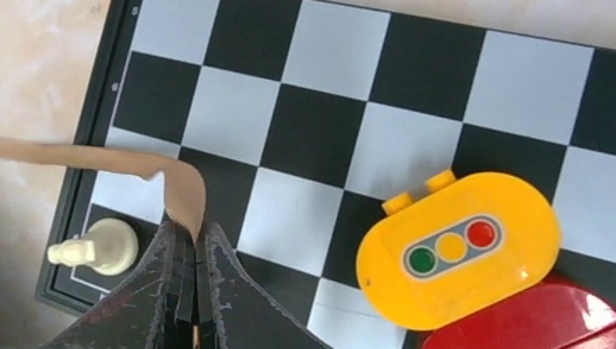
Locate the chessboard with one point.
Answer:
(x=457, y=62)
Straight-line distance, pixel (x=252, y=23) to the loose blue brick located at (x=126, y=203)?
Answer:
Loose blue brick not visible.
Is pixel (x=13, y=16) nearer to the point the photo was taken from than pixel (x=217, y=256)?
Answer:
No.
